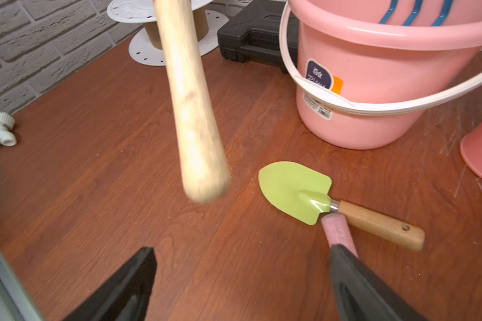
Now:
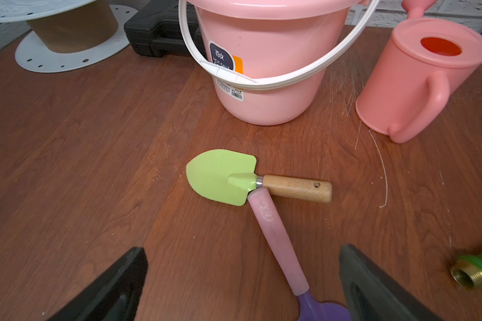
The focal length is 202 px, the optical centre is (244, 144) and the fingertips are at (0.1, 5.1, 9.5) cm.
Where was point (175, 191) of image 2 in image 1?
[246, 193]
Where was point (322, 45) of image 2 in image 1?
[439, 79]
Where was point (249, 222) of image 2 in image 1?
[316, 244]
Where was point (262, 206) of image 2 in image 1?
[339, 233]
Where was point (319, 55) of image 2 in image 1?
[434, 89]
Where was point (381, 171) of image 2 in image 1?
out of view
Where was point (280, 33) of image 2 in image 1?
[393, 61]
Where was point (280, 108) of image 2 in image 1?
[367, 133]
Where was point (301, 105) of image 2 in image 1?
[392, 135]
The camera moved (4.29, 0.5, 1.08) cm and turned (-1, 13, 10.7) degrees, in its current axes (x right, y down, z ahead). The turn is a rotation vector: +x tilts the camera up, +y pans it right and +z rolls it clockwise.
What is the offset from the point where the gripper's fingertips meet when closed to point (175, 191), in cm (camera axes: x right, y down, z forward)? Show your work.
In image 1: (246, 193)
Lens distortion: small
Without the rotation = (246, 193) rotated by (1, -13, -10.7) degrees = (209, 193)
Disparity in x = 209 - 175 = 34 px
Pixels from centre = 209 - 244 = -35 px
Depth = (focal length × move right - pixels from centre × move ahead) / disparity = (202 × 4.29 - (-35) × 1.08) / 34 = (866.58 - (-37.8)) / 34 = 904.38 / 34 = 26.6 cm
Right of the camera ≈ -9.1 cm
Down from the camera ≈ 5.8 cm
From the fingertips = (right, down, depth) - fingertips = (-9.1, 5.8, 26.6) - (0.1, 5.1, 9.5) = (-9.2, 0.7, 17.1) cm
Is that point where the fingertips would close? no
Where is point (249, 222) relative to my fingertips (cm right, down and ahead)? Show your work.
In image 1: (316, 244)
Lens distortion: small
Without the rotation = (316, 244) rotated by (1, -13, -10.7) degrees = (283, 224)
Disparity in x = 283 - 249 = 34 px
Pixels from centre = 283 - 244 = 39 px
Depth = (focal length × move right - pixels from centre × move ahead) / disparity = (202 × 4.29 - 39 × 1.08) / 34 = (866.58 - 42.12) / 34 = 824.46 / 34 = 24.2 cm
Right of the camera ≈ 0.6 cm
Down from the camera ≈ 8.8 cm
From the fingertips = (right, down, depth) - fingertips = (0.6, 8.8, 24.2) - (0.1, 5.1, 9.5) = (0.5, 3.7, 14.7) cm
Is that point where the fingertips would close? no
